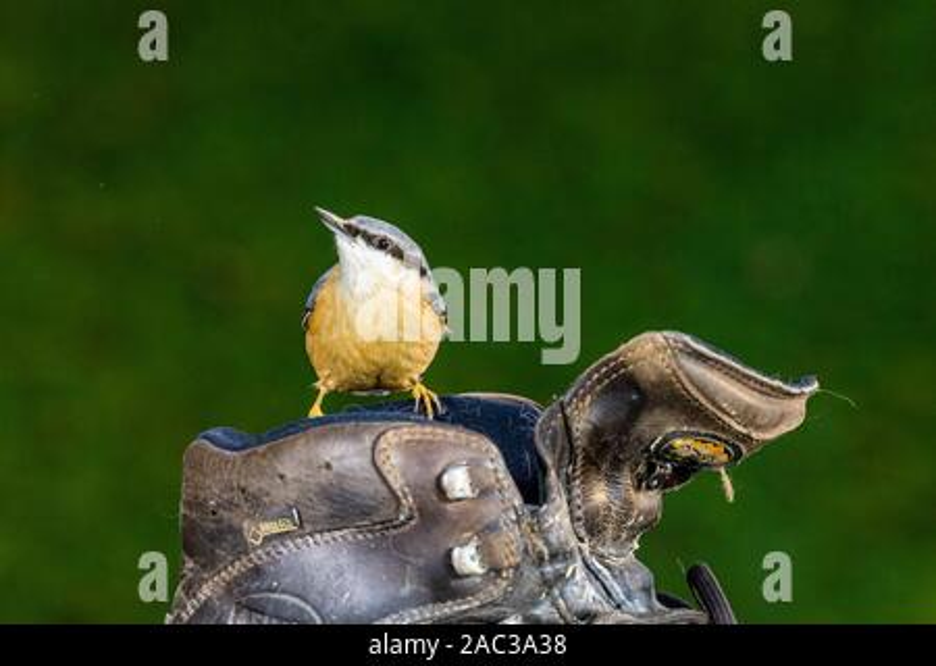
For a two-finger grasp, how wide is the bird? Give it in m. 0.07 m
What distance is the bird from the camera at? Give it in m. 1.47 m
